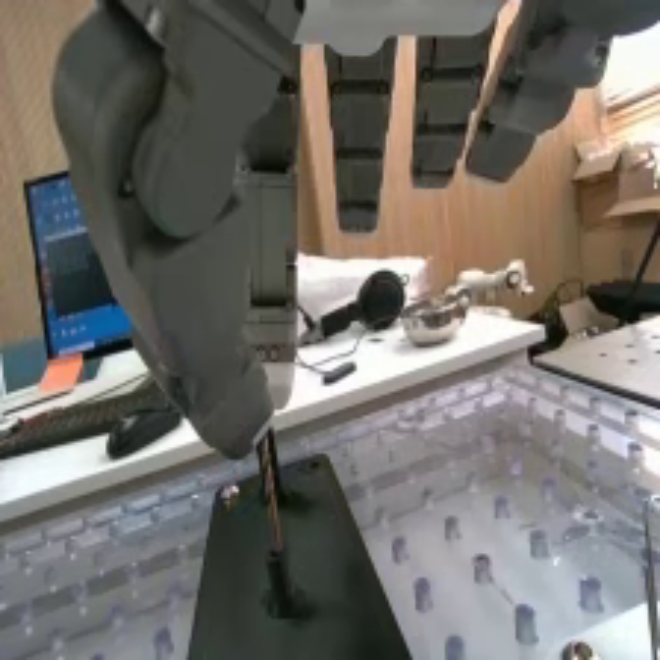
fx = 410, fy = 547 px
Figure out the length of the metal bowl. Report lengths in mm. 117 millimeters.
depth of the keyboard
Report lengths in mm. 739 millimeters.
What's the camera depth reading for the metal bowl (mm)? 695 millimeters.
